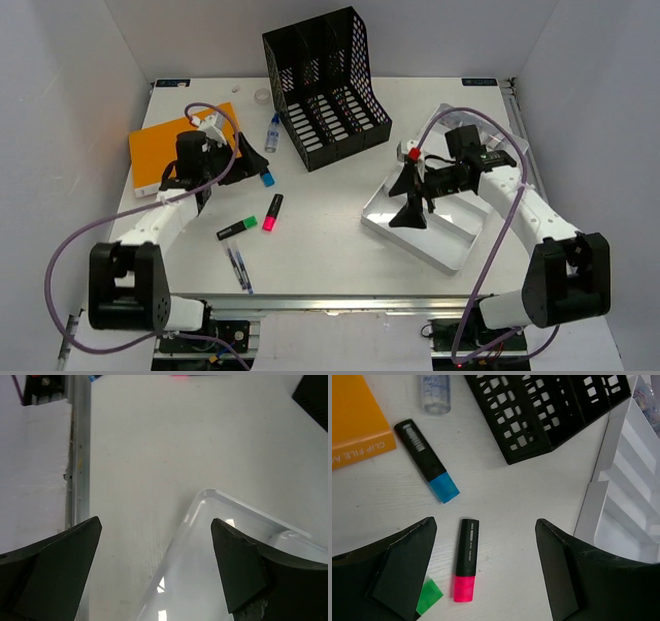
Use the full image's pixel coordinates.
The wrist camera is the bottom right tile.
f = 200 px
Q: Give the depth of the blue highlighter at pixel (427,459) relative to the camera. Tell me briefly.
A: Approximately 23.5 centimeters.
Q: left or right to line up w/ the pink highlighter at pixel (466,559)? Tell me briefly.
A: Pretty sure it's left.
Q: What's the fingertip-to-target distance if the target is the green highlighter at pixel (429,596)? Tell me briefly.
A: roughly 14.1 centimeters
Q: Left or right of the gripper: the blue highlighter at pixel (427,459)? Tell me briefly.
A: For the blue highlighter at pixel (427,459), it's left.
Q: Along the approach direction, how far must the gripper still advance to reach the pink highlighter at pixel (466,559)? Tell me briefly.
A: About 2.1 centimeters, forward only.
